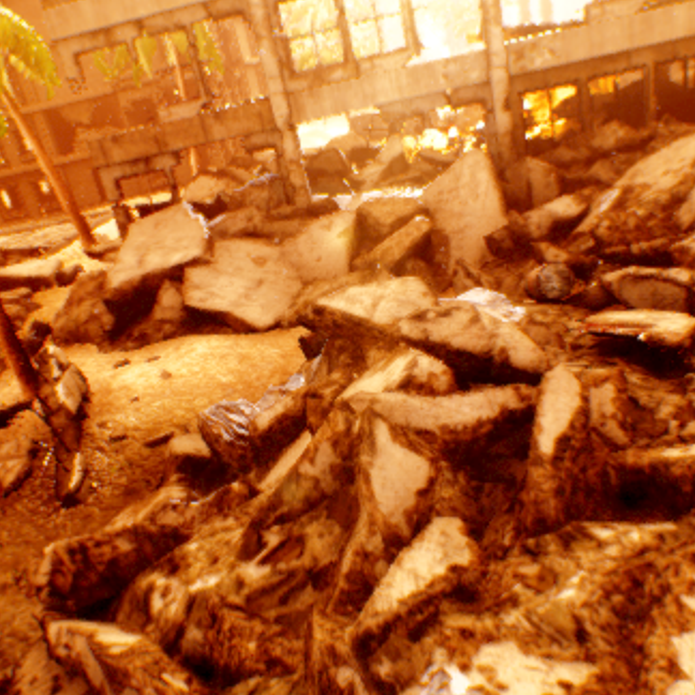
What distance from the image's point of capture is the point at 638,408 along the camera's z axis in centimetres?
693

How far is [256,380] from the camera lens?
1175cm

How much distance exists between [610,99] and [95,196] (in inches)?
1245

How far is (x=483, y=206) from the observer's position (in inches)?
570

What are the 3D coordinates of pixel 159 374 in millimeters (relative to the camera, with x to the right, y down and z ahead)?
(-3421, 482, 12314)

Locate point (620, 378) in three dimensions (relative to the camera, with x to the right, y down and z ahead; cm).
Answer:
(271, 31, 694)

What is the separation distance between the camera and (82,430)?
36.5 ft

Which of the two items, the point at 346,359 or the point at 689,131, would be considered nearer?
the point at 346,359

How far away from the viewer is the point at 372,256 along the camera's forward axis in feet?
45.3

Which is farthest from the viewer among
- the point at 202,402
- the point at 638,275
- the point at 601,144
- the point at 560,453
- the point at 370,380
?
the point at 601,144

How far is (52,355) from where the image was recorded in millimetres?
11676

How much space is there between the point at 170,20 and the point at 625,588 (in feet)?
50.7

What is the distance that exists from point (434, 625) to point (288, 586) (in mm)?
1328

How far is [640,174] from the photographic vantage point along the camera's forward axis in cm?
1281

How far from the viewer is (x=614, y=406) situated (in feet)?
22.2

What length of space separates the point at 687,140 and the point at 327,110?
303 inches

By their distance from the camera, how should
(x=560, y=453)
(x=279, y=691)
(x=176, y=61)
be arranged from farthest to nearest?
(x=176, y=61) → (x=560, y=453) → (x=279, y=691)

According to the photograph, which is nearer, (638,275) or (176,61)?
(638,275)

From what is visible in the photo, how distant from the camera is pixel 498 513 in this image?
19.4 feet

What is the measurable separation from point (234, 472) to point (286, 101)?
10.2 metres

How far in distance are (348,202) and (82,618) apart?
43.6 ft

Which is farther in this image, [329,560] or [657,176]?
[657,176]

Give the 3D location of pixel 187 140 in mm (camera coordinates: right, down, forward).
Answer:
(-3934, -5065, 16622)
